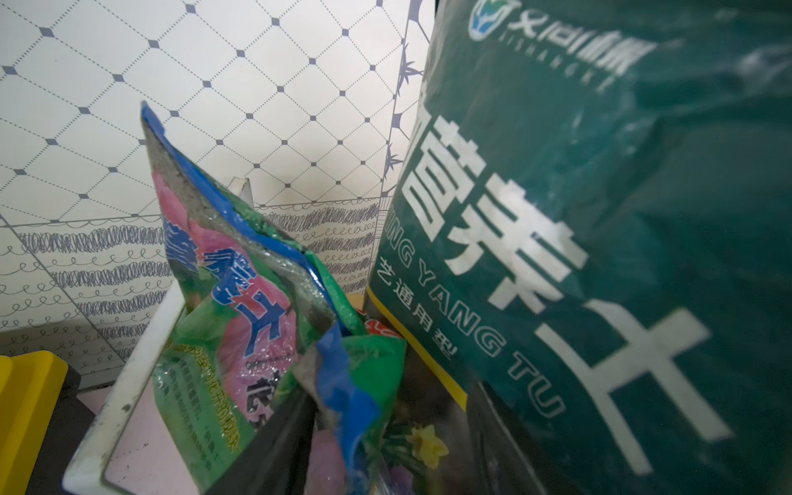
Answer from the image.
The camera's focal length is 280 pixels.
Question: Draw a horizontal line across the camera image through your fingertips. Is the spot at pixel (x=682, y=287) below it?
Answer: no

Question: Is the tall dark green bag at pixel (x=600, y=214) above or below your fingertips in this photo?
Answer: above

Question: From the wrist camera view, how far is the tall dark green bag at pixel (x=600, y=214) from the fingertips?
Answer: 8.0 cm

